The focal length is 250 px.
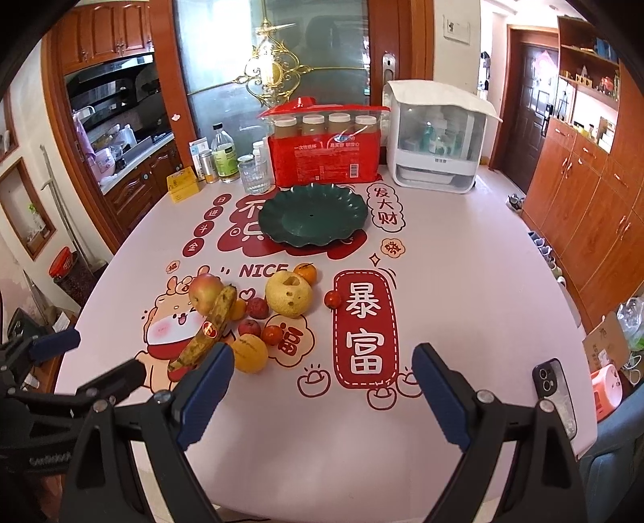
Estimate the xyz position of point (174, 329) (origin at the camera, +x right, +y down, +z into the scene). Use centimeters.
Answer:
(-25.9, 9.2, 36.7)

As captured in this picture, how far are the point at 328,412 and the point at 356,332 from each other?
0.407ft

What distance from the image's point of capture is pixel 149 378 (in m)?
0.304

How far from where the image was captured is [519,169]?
190.5cm

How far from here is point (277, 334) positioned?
337 mm

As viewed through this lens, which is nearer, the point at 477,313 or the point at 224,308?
the point at 224,308

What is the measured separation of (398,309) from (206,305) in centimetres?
30.1

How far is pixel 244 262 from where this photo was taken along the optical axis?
46.3cm

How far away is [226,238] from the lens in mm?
516

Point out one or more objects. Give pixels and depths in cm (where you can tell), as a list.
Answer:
- orange (250, 354): 28.9 cm
- phone (552, 388)

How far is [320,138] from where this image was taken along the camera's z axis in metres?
0.533

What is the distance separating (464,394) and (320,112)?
631 millimetres

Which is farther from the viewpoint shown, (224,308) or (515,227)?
(515,227)

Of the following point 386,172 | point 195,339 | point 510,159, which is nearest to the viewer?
point 195,339

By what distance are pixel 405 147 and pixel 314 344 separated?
0.512m

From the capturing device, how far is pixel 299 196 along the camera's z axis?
1.905ft

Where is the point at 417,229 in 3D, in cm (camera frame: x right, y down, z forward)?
(20.6, -10.3, 50.3)

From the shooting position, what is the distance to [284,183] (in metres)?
0.630
